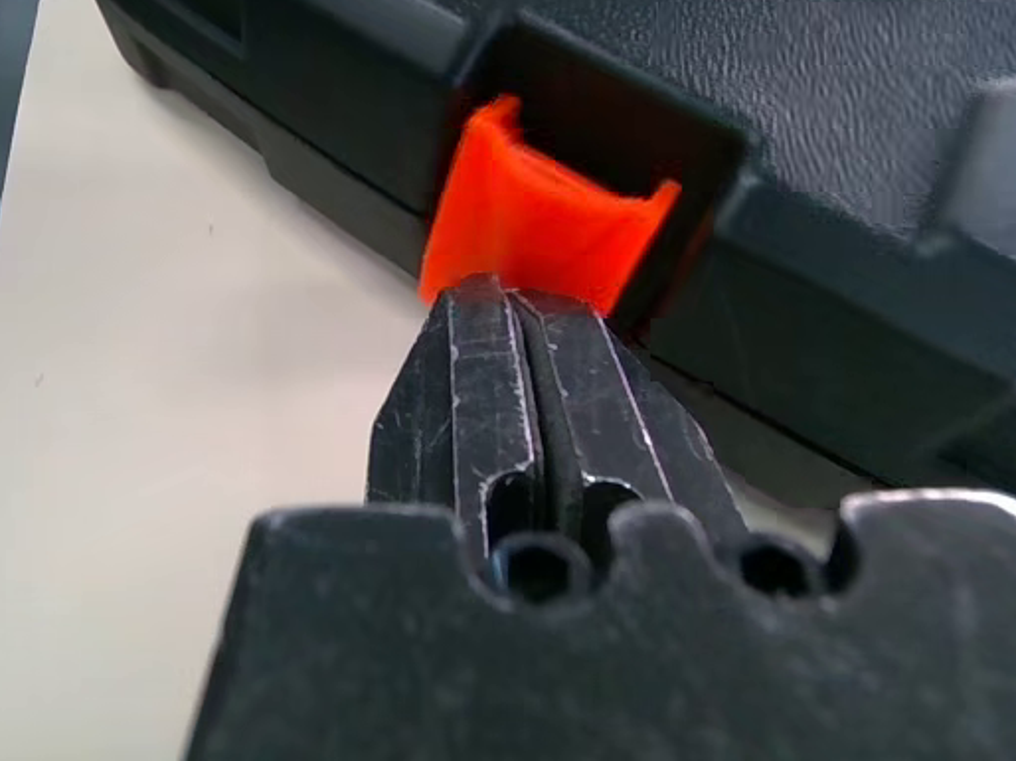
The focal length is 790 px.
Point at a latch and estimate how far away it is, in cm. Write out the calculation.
Location: (544, 214)
Edge pixels: (445, 186), (627, 282)
Apparent size = √((627 - 445)² + (282 - 186)²) = 206 px
Real size ≈ 3.0 cm
Distance = focal length × real size / apparent size = 790 × 3.0 / 206 = 11.5 cm
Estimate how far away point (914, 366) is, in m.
0.10
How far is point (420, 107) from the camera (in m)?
0.12
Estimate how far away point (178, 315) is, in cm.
16.7
